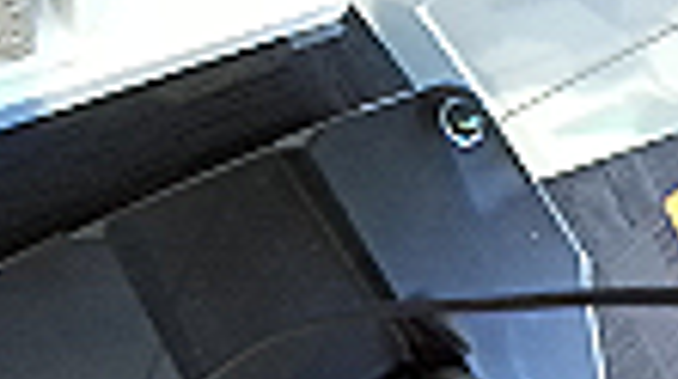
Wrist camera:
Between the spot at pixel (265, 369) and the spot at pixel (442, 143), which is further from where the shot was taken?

spot at pixel (442, 143)

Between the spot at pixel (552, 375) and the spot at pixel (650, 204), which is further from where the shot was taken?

spot at pixel (650, 204)

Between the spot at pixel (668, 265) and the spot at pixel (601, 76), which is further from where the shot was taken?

spot at pixel (668, 265)

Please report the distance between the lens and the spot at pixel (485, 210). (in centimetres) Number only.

57.7

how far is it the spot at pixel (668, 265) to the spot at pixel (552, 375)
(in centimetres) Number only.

73.9

